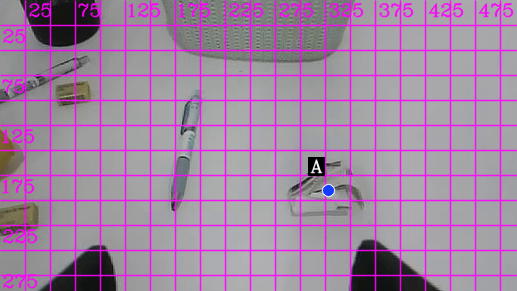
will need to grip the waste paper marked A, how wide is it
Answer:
~2.2 in
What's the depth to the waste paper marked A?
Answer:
~15.9 in
